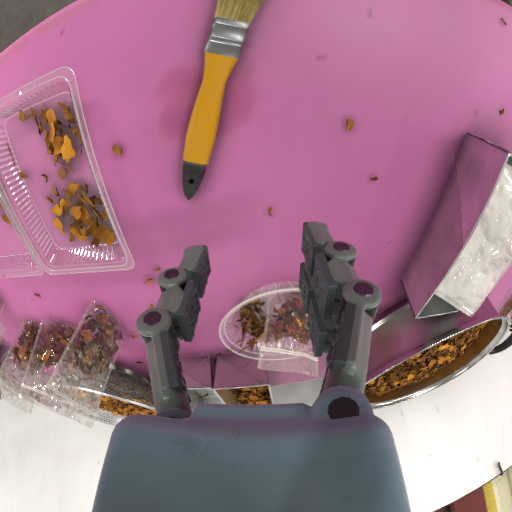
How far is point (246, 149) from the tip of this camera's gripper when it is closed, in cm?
11.9

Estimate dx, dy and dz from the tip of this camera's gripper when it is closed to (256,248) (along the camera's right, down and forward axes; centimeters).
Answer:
(0.1, -1.3, 14.4)

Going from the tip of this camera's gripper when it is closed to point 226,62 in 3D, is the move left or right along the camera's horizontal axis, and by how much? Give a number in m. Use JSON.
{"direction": "left", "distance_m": 0.021}

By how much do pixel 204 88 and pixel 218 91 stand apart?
0.43 inches

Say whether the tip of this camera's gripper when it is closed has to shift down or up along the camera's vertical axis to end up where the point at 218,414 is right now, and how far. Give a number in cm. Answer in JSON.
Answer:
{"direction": "down", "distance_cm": 3.3}

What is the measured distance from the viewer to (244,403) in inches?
21.16

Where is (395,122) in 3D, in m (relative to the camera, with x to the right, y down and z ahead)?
(0.129, -0.123, 0.199)

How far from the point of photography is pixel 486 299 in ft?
1.096

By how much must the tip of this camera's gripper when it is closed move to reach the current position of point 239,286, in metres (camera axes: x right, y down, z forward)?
(-0.020, 0.034, 0.184)

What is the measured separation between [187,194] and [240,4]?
0.167m

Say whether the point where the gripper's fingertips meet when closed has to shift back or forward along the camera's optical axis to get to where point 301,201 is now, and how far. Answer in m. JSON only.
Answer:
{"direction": "forward", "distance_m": 0.108}

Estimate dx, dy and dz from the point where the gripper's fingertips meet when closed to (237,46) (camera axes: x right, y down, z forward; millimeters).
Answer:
(-13, -155, 1)

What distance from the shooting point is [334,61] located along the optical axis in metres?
0.164

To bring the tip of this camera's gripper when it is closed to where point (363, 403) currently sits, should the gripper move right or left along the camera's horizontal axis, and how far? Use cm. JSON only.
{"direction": "right", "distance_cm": 2.6}

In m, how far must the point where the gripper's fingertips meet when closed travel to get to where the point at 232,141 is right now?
0.121

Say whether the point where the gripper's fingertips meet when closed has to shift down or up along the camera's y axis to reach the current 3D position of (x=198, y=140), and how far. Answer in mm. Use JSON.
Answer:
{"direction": "up", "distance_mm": 98}

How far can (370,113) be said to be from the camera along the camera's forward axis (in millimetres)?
194

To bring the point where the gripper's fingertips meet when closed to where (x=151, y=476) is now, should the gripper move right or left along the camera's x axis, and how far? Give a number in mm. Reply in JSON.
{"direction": "left", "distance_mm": 20}

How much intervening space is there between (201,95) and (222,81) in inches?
0.75

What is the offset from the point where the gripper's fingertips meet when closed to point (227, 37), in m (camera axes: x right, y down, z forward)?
(-0.020, -0.160, -0.004)
